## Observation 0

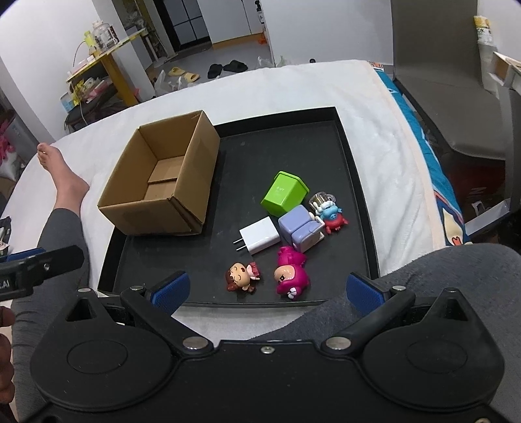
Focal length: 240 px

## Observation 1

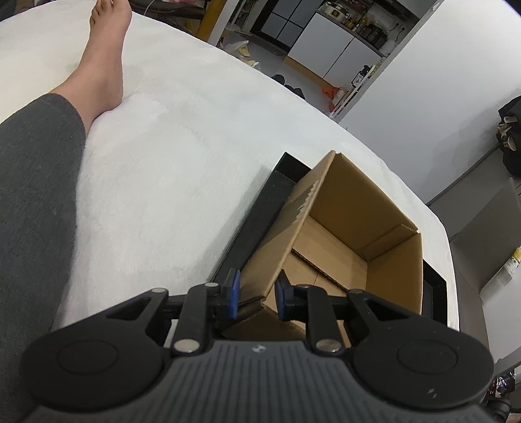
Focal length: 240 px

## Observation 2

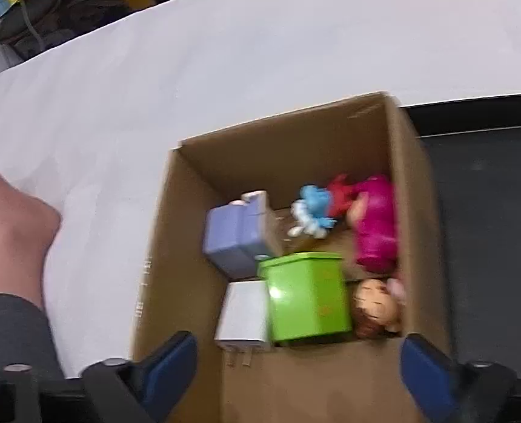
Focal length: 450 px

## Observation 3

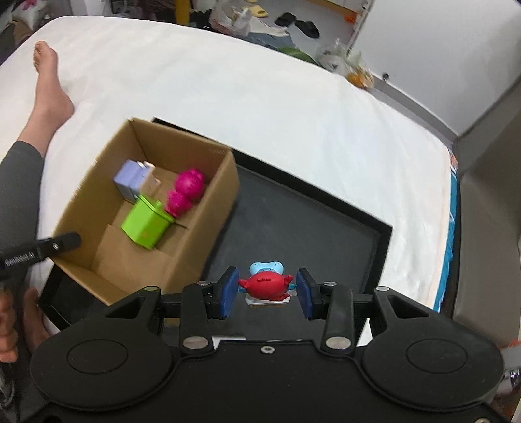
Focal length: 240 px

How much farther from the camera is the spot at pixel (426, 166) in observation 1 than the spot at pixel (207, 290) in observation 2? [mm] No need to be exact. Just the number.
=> 1042
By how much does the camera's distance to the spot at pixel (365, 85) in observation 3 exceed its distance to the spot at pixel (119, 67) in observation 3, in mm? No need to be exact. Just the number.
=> 702
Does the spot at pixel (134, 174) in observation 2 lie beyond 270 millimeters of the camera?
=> Yes.
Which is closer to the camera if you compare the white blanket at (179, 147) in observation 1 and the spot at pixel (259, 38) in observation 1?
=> white blanket at (179, 147) in observation 1
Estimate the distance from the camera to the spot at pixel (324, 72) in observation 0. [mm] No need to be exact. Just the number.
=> 576
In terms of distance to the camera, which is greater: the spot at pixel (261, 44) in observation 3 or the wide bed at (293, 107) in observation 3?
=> spot at pixel (261, 44) in observation 3
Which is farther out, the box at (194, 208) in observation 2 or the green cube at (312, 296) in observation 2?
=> box
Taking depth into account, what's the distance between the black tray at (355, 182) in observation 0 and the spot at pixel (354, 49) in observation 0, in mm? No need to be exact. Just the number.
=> 1487
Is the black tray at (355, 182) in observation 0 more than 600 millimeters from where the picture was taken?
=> No.
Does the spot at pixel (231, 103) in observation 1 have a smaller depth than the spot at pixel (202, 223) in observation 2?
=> No.
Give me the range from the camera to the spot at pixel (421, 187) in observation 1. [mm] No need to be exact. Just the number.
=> 1449
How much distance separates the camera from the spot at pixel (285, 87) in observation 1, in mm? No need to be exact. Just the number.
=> 577
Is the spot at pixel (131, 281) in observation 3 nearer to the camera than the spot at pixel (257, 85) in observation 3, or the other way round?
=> spot at pixel (131, 281) in observation 3
